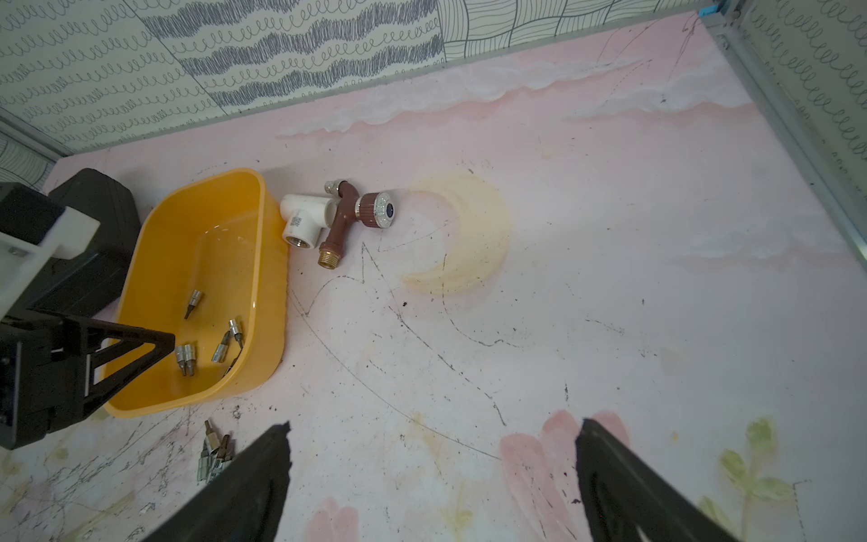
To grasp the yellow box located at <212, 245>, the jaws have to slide left.
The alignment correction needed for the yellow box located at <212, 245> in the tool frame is 29.5 cm left and 7.3 cm down.
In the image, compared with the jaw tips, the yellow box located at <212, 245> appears higher.
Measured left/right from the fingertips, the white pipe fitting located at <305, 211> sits 14.8 cm left.
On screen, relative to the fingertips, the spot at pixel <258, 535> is lower.
